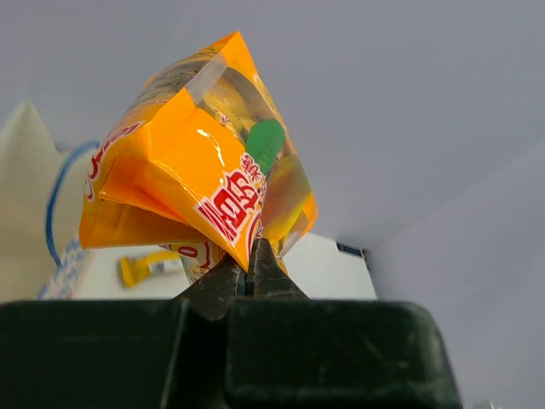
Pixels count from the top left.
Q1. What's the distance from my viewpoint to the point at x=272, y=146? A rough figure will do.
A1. Approximately 0.15 metres.

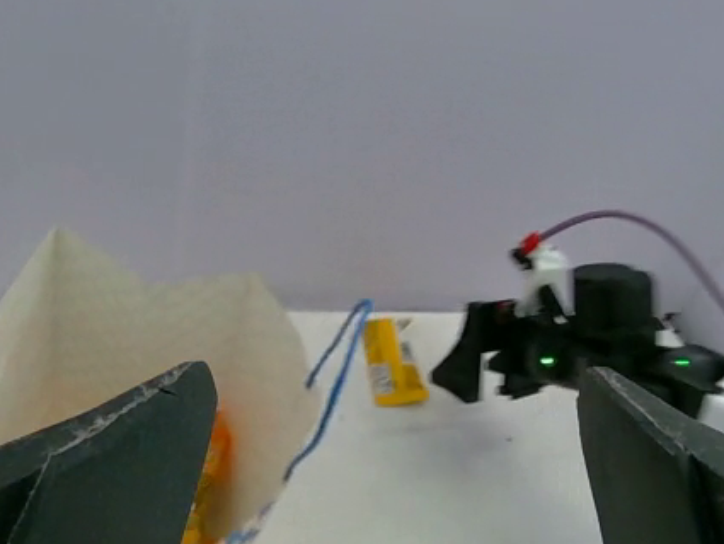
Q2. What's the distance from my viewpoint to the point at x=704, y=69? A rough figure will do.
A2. Approximately 0.77 metres.

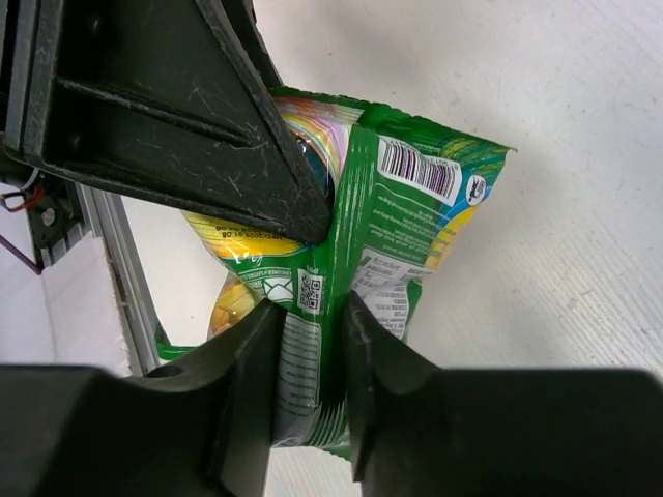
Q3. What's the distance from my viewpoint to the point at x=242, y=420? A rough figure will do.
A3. Approximately 0.08 metres.

